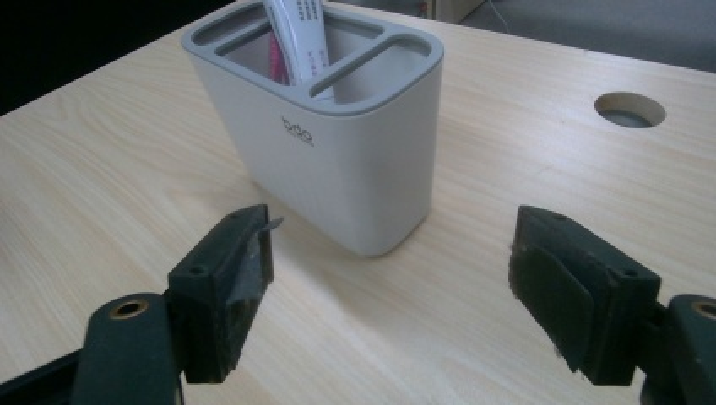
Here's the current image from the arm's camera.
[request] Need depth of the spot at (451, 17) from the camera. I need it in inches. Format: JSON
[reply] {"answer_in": 70.3}
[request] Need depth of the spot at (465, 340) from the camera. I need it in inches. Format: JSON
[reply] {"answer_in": 7.6}
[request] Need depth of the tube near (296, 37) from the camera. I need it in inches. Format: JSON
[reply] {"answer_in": 7.9}
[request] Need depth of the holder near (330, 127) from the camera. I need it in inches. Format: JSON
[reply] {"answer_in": 6.0}
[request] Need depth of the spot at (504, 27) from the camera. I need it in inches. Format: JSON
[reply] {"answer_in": 69.8}
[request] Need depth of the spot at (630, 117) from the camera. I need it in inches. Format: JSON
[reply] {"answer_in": 12.4}
